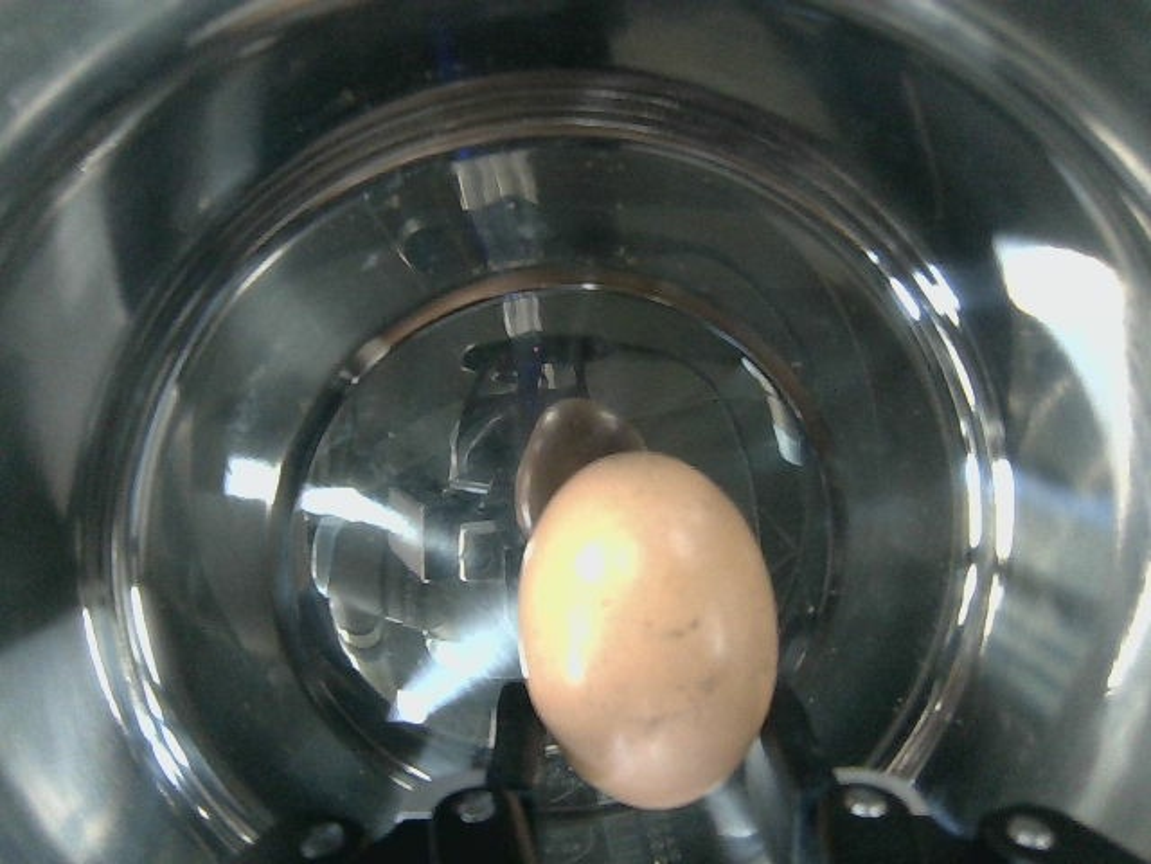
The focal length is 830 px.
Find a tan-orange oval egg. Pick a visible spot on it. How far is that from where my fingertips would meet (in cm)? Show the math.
Where the fingertips would meet: at (644, 733), depth ≈ 16.0 cm
Tan-orange oval egg: at (650, 643), depth ≈ 12.7 cm
Ahead = object depth - fingertip depth = 12.7 - 16.0 = -3.3 cm
Right of the fingertips ≈ -0.2 cm
Down from the fingertips ≈ -2.6 cm
Distance = sqrt(ahead^2 + right^2 + down^2) = sqrt((-3.3)^2 + (-0.2)^2 + (-2.6)^2) = 4.2 cm
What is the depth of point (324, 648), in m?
0.19
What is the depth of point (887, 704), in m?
0.20
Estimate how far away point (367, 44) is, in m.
0.13
